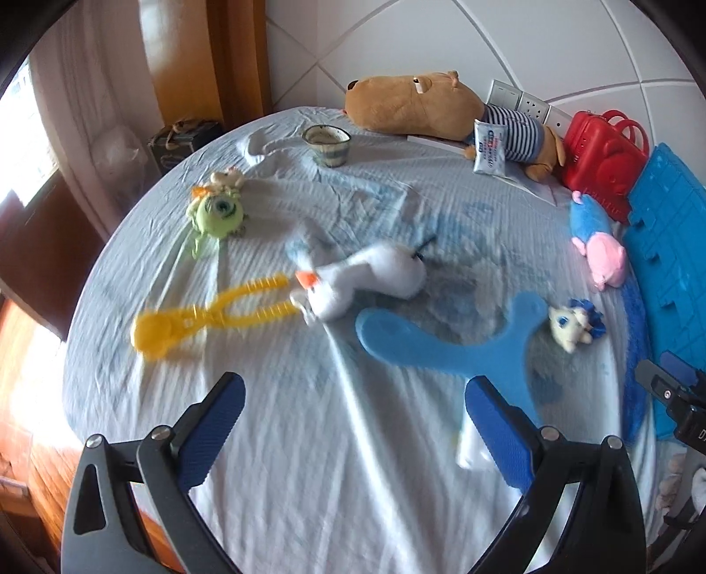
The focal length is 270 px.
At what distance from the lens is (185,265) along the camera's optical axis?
31.8 centimetres

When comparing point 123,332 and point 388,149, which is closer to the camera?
point 123,332

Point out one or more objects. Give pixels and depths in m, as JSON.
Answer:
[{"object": "white snowman plush", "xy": [366, 277], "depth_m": 0.268}, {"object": "small cup", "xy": [328, 144], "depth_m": 0.412}, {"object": "pale blue cloth", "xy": [345, 450], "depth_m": 0.221}, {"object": "green one-eyed plush", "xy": [218, 213], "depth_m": 0.310}]

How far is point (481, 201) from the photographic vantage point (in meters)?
0.42

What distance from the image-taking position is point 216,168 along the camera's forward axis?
0.44m

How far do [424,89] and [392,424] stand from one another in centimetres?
55.5

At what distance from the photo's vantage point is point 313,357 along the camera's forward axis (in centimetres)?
26.7

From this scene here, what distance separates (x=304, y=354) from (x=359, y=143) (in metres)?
0.44

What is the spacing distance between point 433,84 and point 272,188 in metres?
0.37

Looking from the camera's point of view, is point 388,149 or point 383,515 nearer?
point 383,515

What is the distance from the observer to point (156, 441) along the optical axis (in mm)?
61

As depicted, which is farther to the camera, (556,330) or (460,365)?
(556,330)

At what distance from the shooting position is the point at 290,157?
455mm

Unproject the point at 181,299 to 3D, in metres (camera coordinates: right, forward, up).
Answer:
(-0.215, 0.293, -0.001)

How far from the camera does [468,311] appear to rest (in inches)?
11.88

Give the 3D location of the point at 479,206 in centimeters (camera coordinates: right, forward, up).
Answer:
(21.8, 40.9, 15.7)

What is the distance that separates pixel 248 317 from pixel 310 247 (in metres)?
0.12

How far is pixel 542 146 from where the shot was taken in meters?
0.41
